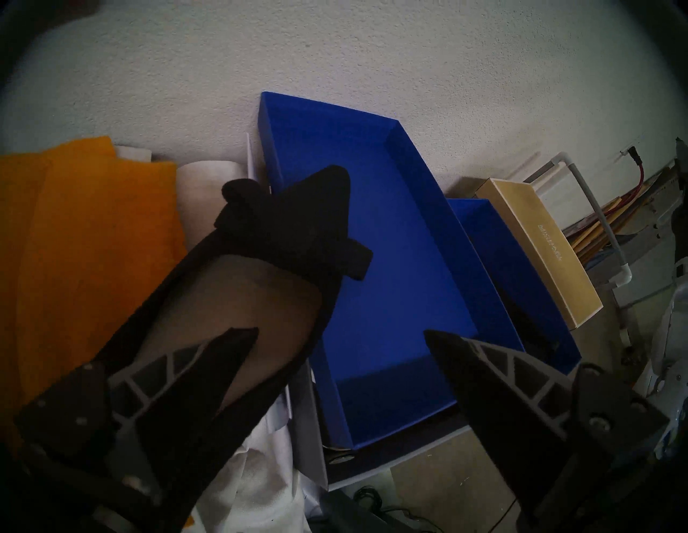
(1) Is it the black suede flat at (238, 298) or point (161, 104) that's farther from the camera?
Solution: point (161, 104)
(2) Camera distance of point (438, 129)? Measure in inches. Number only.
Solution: 14.2
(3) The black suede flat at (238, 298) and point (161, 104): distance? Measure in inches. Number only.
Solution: 9.1
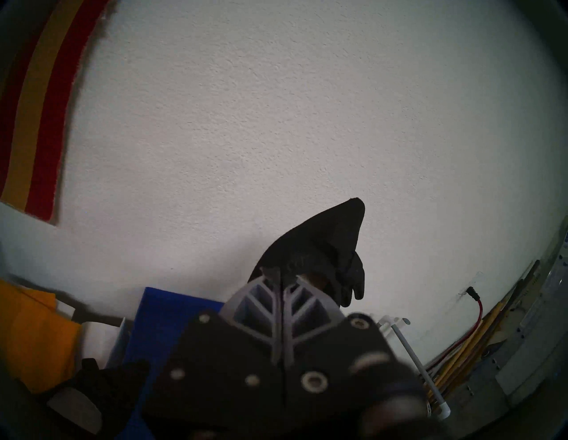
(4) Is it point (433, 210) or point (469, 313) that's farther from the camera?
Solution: point (469, 313)
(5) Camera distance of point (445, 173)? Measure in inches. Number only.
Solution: 14.7
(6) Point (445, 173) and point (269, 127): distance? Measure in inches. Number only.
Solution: 13.6
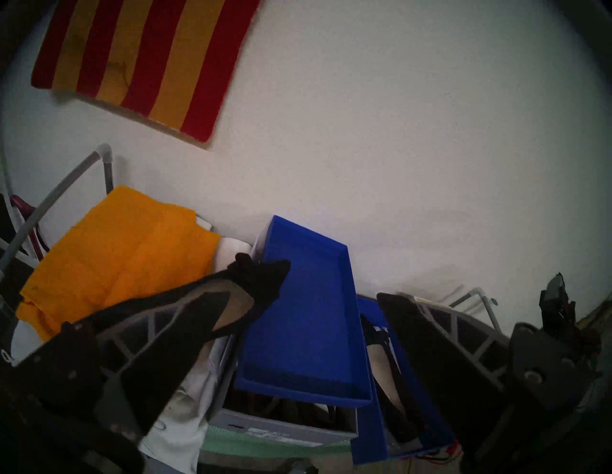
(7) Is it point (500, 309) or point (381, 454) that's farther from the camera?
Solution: point (500, 309)
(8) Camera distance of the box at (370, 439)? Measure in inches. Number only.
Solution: 12.1
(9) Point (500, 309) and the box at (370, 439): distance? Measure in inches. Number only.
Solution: 28.2
